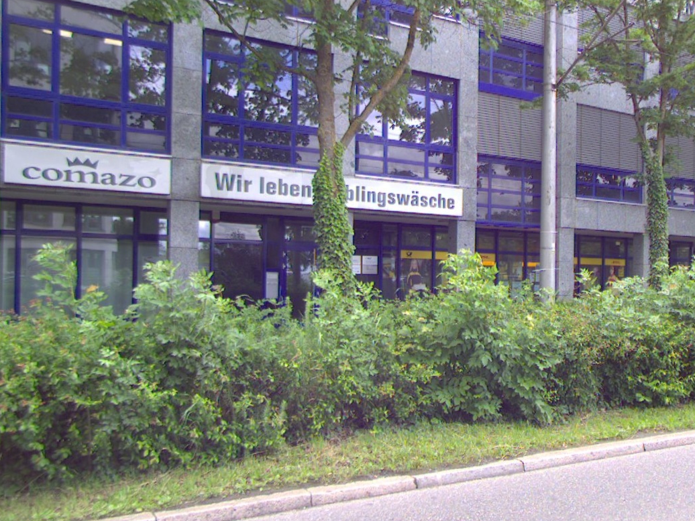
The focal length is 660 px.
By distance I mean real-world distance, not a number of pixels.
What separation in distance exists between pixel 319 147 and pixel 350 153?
16.0 ft

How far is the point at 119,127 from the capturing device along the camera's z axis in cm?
1433

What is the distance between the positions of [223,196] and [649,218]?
1003 centimetres

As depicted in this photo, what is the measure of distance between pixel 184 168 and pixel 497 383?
10.2 m

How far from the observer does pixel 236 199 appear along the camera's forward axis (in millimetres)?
15321

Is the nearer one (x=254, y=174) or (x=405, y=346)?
(x=405, y=346)

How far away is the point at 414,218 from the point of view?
803 inches

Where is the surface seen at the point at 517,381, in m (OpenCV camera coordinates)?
(1.67, 1.14, 6.31)

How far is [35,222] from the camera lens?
53.1ft

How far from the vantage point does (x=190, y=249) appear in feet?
48.7

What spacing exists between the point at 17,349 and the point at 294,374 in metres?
2.04

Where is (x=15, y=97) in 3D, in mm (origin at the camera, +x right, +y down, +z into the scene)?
(-6371, -3020, 13532)

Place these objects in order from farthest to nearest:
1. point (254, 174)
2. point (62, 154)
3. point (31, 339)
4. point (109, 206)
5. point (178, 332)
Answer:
point (109, 206)
point (254, 174)
point (62, 154)
point (178, 332)
point (31, 339)

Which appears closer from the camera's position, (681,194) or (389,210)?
(389,210)

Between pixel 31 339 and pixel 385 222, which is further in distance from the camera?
pixel 385 222

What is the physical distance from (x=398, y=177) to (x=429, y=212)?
125cm

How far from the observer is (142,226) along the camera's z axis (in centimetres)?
1730

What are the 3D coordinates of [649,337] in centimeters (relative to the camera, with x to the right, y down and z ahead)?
(347, 85, 729)

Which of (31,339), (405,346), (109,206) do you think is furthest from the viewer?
(109,206)

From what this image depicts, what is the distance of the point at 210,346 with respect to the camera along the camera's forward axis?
210 inches

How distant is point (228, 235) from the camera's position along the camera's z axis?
17915 millimetres

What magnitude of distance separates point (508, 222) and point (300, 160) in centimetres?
719

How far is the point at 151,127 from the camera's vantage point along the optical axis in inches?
577
